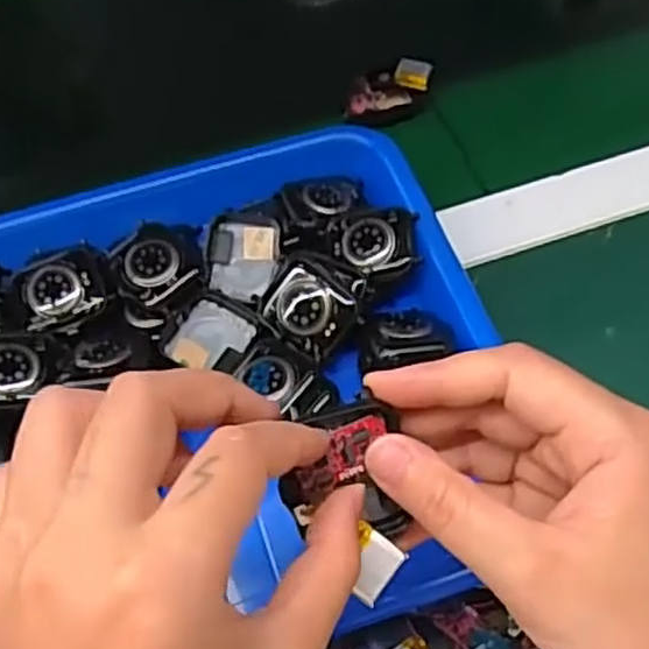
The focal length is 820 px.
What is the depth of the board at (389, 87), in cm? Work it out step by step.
Endpoints: (344, 110), (434, 69)
True span ~ 5.6 cm
Apparent span = sqrt((434 - 344)**2 + (110 - 69)**2) = 99 px
Distance from the camera = focal length * true span / apparent span = 820 * 5.6 / 99 = 46.4 cm
